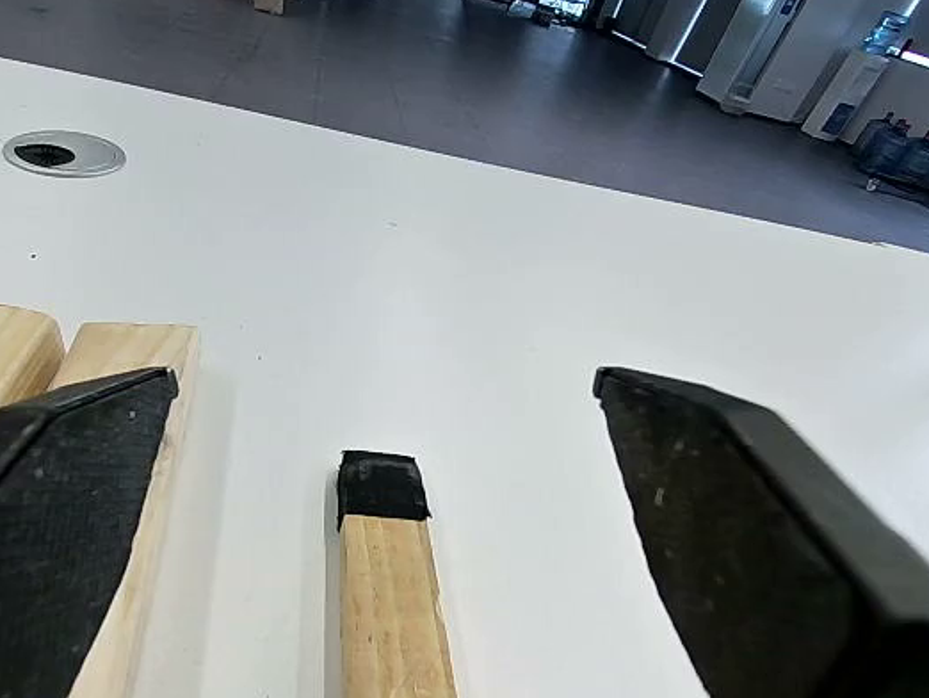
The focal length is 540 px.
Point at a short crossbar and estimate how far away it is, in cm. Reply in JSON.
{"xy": [397, 618], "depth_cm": 13.1}
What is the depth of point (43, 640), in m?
0.063
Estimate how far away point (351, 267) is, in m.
0.283
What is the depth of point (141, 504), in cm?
8.6
